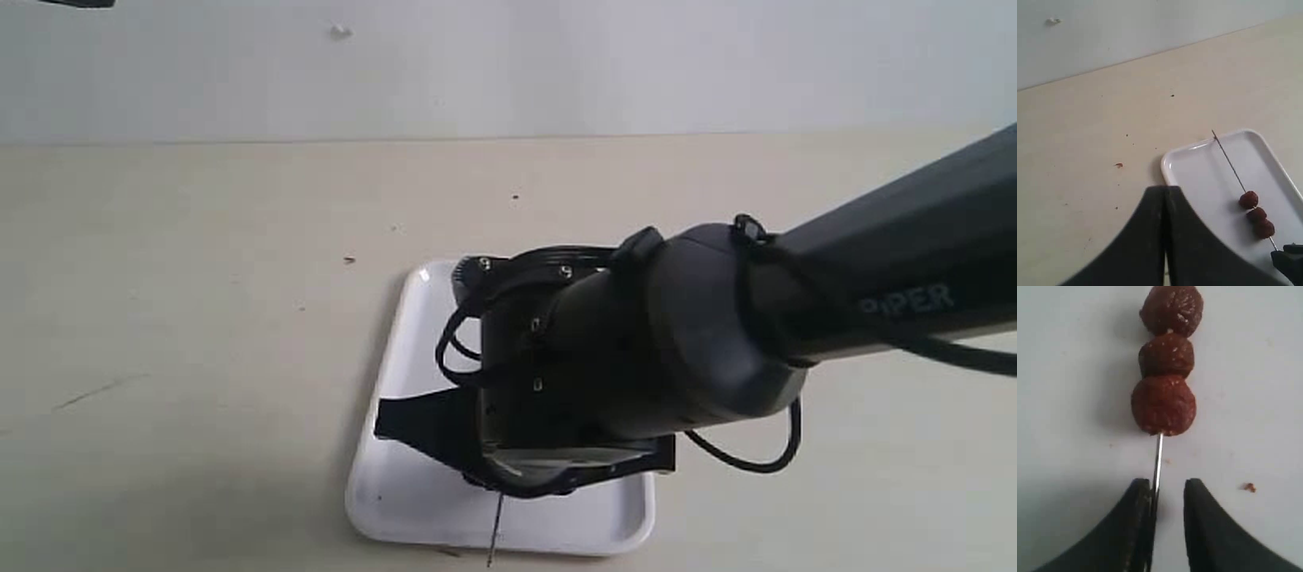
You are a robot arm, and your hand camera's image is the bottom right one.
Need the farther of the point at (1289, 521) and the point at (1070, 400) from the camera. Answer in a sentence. When the point at (1289, 521) and the point at (1070, 400) are compared by camera distance, the farther is the point at (1070, 400).
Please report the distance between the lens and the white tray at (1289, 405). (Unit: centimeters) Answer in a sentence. The camera sees the white tray at (1289, 405) at a depth of 14.0cm.
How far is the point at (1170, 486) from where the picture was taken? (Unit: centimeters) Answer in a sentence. Looking through the camera, the point at (1170, 486) is about 14.2cm away.
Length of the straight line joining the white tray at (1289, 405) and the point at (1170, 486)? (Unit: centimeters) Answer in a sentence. The real-world distance between the white tray at (1289, 405) and the point at (1170, 486) is approximately 6.8cm.
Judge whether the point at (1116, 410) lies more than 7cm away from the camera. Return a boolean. True
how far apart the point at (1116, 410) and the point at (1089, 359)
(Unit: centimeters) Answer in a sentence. The 3D distance between the point at (1116, 410) and the point at (1089, 359) comes to 3.1cm.
